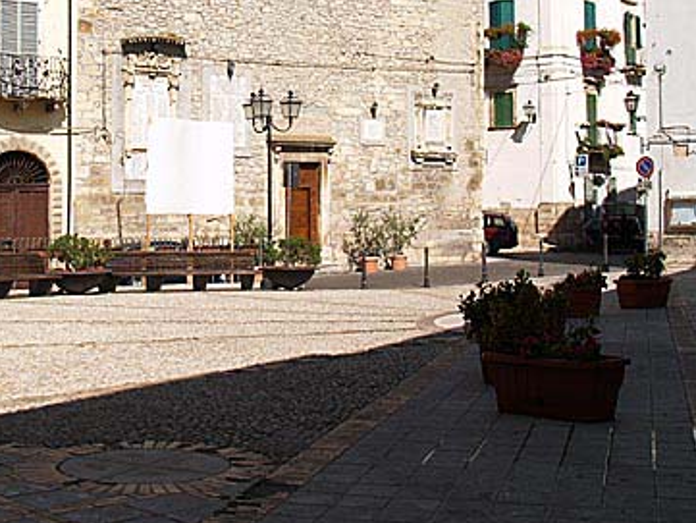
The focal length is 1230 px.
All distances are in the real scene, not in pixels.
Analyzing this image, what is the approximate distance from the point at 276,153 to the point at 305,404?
18.3 meters

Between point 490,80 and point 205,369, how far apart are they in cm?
3005

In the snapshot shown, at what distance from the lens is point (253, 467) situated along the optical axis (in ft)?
23.7

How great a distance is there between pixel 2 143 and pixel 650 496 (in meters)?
18.7

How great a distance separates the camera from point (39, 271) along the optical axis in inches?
830

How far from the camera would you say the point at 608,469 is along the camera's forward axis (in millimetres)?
7122

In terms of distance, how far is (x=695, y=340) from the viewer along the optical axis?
13509mm

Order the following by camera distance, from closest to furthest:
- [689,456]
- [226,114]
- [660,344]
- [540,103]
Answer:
1. [689,456]
2. [660,344]
3. [226,114]
4. [540,103]

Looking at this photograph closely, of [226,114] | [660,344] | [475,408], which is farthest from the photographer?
[226,114]

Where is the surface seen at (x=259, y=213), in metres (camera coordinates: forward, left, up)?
(27.11, 1.95, 1.06)

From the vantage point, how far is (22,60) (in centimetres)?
2314

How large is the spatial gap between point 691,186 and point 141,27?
14003 mm

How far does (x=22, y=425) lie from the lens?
8.51m

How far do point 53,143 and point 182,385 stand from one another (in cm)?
1429

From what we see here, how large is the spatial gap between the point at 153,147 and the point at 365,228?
5952 millimetres

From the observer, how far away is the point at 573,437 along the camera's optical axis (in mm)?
8049

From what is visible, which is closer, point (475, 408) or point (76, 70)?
point (475, 408)

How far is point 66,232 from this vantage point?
78.5ft

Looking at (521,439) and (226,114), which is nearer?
(521,439)

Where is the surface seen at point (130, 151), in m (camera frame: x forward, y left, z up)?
(24.68, 4.42, 2.23)

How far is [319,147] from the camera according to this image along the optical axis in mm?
28020

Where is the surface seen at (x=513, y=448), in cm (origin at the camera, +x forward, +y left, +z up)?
(766, -99, -112)

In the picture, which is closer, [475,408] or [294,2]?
[475,408]
